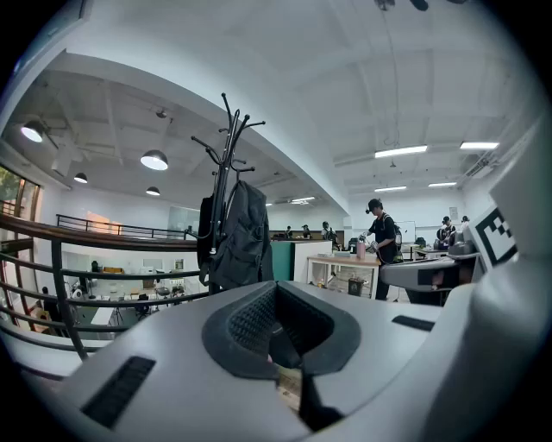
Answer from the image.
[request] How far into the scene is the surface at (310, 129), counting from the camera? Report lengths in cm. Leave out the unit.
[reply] 239.7
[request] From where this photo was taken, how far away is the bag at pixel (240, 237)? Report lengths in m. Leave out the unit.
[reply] 0.398
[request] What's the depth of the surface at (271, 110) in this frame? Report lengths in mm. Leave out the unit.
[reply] 1443
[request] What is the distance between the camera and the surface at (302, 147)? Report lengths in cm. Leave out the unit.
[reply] 205.7
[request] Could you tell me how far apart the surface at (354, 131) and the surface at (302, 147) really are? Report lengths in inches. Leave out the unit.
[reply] 63.5
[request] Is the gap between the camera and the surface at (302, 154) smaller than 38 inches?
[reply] No.
